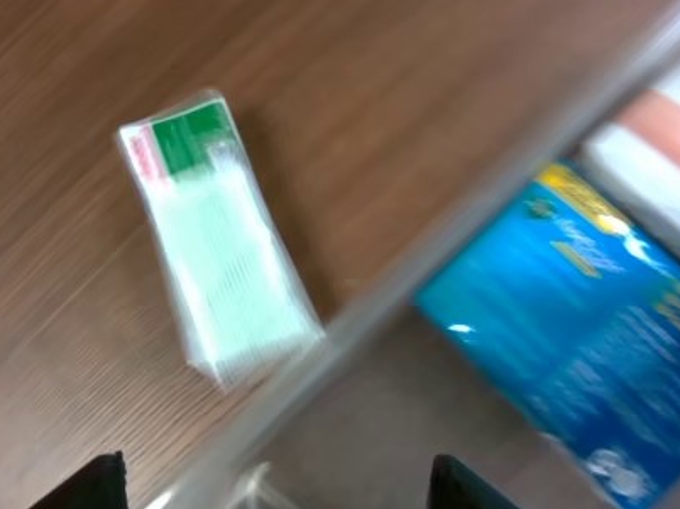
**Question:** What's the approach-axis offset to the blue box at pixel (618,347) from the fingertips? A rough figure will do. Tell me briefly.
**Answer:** Still 10 cm.

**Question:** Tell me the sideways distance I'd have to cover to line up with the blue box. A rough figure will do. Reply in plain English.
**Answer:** 12 cm to the right to line up with the blue box.

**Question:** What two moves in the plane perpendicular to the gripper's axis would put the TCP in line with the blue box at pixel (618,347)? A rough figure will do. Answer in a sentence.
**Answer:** The in-plane displacement from the gripper axis to the blue box at pixel (618,347) amounts to 12 cm to the right and 4 cm down.

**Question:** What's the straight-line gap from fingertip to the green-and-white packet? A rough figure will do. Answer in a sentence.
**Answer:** Distance is 16 cm.

